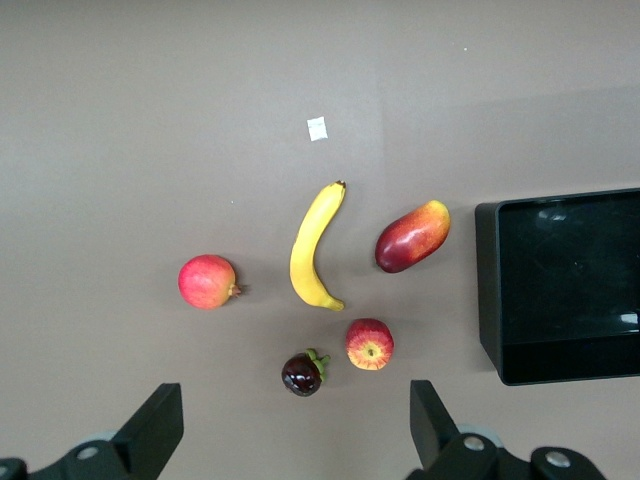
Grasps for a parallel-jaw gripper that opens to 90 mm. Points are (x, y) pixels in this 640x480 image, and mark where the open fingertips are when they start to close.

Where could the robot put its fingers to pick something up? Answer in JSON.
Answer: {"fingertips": [[277, 366], [329, 375]]}

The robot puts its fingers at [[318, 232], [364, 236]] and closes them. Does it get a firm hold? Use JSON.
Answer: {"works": false, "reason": "finger_hits_object"}

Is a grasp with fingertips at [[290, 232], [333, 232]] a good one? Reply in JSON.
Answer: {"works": true}

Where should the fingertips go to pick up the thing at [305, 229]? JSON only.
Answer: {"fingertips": [[285, 247], [325, 247]]}

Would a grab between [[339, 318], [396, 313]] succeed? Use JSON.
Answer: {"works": false, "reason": "slips"}

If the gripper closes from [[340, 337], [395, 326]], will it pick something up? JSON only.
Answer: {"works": true}

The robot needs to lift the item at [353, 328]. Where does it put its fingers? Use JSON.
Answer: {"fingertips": [[339, 346], [399, 335]]}

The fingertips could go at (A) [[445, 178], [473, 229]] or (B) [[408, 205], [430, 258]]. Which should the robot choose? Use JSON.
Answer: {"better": "B", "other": "misses"}

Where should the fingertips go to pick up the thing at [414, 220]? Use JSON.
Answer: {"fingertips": [[395, 211], [426, 260]]}

